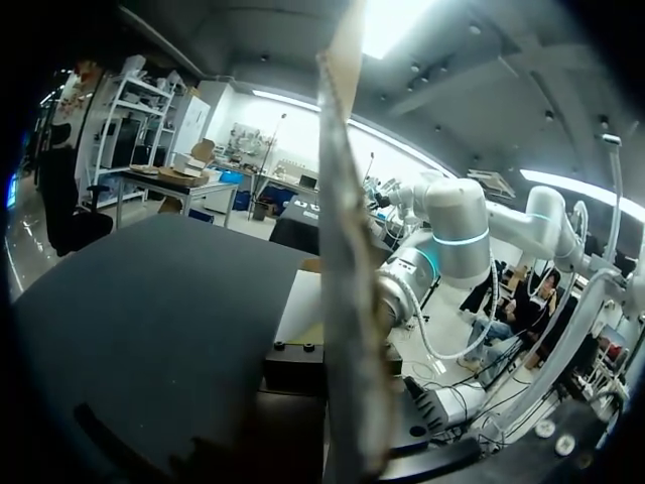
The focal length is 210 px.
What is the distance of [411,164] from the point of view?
493.0 centimetres

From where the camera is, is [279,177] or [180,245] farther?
[279,177]

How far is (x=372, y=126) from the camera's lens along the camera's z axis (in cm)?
396.1

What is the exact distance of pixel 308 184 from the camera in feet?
14.174

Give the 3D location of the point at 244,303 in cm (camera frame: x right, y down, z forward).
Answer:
(-16.4, 10.0, 36.5)

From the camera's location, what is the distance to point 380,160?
476.2 centimetres

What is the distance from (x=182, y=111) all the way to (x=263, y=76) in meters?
1.849

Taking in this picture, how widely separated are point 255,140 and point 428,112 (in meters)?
3.765

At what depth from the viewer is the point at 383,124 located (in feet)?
13.005

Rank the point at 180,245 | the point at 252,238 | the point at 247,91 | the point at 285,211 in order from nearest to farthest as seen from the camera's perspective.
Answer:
the point at 180,245 < the point at 252,238 < the point at 285,211 < the point at 247,91

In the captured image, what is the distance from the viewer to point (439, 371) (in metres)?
1.392

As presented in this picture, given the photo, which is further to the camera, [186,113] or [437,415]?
[186,113]

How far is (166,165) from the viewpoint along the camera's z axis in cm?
247.6

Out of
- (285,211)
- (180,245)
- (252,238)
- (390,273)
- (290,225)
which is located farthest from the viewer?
(285,211)

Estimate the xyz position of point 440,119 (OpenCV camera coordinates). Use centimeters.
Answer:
(230.2, -275.5, 343.4)

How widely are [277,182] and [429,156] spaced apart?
11.766 feet

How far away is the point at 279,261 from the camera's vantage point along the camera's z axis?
58.9cm

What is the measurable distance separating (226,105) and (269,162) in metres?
1.748

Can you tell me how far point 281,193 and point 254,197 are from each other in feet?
1.776

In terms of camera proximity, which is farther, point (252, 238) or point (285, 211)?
point (285, 211)

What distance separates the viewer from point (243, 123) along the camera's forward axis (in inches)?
150.10

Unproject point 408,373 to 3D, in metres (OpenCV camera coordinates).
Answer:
(0.567, 0.920, 1.305)

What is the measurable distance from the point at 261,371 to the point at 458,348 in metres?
2.293
